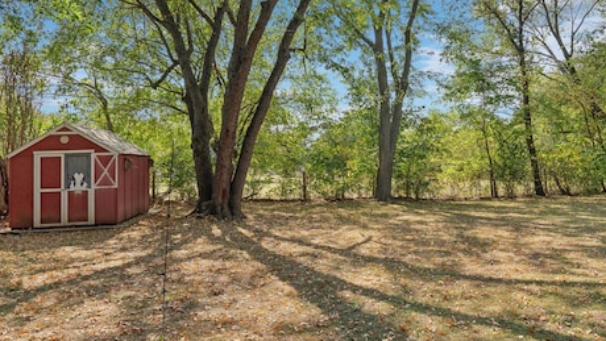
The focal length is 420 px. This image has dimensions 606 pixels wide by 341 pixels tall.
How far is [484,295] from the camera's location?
423 centimetres

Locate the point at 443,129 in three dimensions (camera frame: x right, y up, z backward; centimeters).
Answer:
(571, 165, -1675)

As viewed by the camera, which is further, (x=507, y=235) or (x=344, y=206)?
(x=344, y=206)

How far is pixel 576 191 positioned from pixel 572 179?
1.94 ft

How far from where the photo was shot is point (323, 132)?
1625cm

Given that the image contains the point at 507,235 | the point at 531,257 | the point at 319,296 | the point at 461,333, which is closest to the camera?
the point at 461,333

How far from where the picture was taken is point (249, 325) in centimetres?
377

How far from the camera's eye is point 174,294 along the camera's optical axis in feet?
15.8

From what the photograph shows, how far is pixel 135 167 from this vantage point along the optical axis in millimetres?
11519

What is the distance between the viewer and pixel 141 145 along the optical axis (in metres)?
16.5

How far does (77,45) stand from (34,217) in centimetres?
460

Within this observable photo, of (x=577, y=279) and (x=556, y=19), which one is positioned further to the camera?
(x=556, y=19)

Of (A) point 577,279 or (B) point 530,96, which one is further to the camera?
(B) point 530,96

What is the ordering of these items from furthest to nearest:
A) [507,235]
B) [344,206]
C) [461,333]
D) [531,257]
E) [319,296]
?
[344,206], [507,235], [531,257], [319,296], [461,333]

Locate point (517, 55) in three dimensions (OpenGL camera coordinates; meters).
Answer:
(8.77, 4.69, -16.71)

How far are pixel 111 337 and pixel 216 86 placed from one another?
1218cm

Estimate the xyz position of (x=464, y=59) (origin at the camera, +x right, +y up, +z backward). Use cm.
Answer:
(643, 438, -1643)

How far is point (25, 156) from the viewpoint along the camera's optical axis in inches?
377

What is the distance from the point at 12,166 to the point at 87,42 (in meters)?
4.67

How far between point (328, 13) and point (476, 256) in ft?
23.1

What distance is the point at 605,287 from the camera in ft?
13.8

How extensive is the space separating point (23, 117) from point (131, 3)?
476 centimetres

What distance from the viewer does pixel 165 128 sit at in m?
15.9
